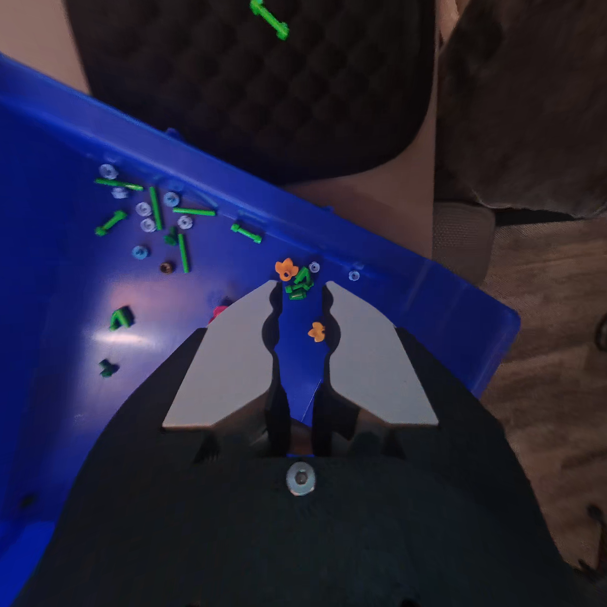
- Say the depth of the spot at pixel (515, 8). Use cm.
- Looks like 14.2 cm.
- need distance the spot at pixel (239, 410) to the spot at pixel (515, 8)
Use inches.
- Roughly 9.7 in in a straight line.
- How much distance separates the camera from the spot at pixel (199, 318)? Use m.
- Close to 0.171 m.
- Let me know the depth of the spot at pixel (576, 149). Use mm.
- Somewhere near 159 mm.
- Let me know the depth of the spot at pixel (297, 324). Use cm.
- 18.3 cm, roughly.
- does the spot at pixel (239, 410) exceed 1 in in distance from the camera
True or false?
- True
